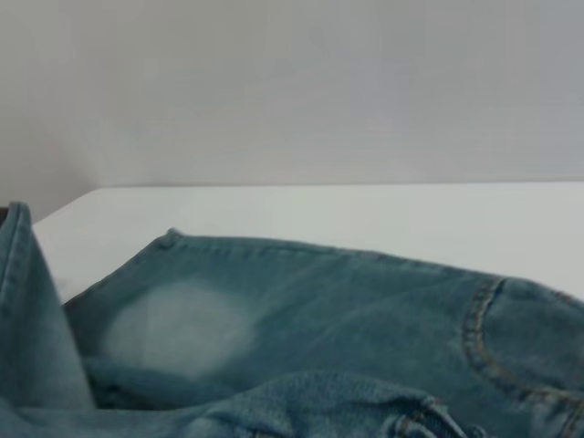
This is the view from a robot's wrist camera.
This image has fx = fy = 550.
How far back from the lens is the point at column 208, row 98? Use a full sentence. In this image, the depth of the point at column 208, row 98 is roughly 59.0cm.
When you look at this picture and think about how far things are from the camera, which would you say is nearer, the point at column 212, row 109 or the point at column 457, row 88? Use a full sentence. Between the point at column 212, row 109 and the point at column 457, row 88, the one closer to the camera is the point at column 457, row 88.
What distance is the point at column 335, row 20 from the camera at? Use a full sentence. The point at column 335, row 20 lies at roughly 43.8cm from the camera.
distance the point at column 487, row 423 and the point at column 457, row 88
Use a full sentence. The straight-line distance between the point at column 487, row 423 and the point at column 457, row 88 is 25.4cm.
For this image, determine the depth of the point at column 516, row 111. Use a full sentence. In camera coordinates, the point at column 516, row 111 has a depth of 40.1cm.
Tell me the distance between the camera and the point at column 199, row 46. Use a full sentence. The depth of the point at column 199, row 46 is 54.3cm.
